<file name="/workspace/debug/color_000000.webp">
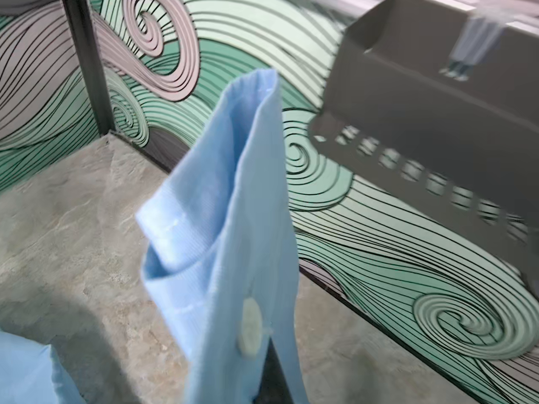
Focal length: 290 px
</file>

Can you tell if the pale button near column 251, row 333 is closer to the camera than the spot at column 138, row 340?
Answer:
yes
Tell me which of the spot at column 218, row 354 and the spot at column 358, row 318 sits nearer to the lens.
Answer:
the spot at column 218, row 354
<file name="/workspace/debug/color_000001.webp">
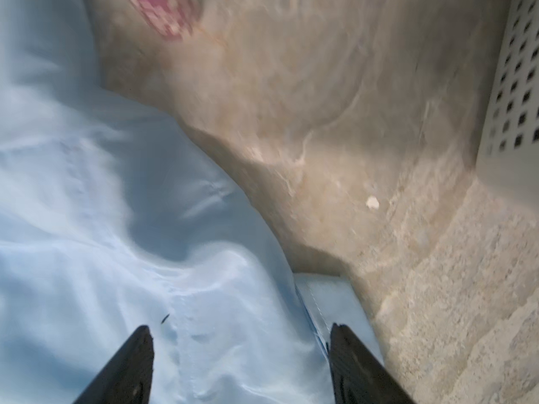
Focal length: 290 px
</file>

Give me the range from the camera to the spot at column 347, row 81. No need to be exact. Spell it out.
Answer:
twenty centimetres
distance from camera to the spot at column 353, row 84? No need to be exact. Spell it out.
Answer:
twenty centimetres
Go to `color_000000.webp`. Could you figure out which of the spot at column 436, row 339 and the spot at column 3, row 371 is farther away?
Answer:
the spot at column 436, row 339
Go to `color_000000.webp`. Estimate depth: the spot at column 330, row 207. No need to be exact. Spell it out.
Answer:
forty-two centimetres
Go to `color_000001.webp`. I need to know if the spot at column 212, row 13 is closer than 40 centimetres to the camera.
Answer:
yes
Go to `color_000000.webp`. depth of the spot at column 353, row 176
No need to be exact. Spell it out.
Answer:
thirty-eight centimetres
